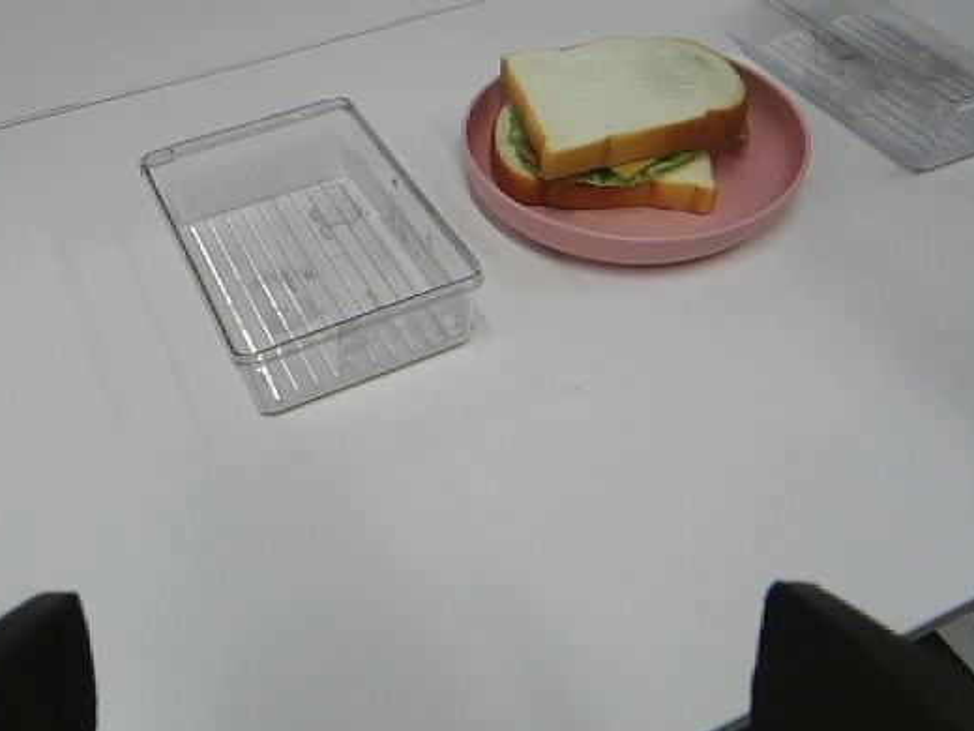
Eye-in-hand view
With 24 cm more along my pointing direction, would I still be short of the box at column 336, row 280?
(A) No (B) Yes
B

Could you tell me how far to the left or right the box at column 336, row 280 is from the fingers?
(A) 4 cm to the left (B) 4 cm to the right
A

